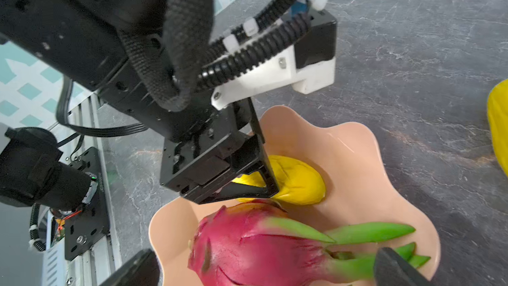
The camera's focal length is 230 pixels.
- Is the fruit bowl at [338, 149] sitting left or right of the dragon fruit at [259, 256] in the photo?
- right
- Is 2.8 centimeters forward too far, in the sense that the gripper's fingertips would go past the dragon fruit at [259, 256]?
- no
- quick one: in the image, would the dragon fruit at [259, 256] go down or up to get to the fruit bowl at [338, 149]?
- up
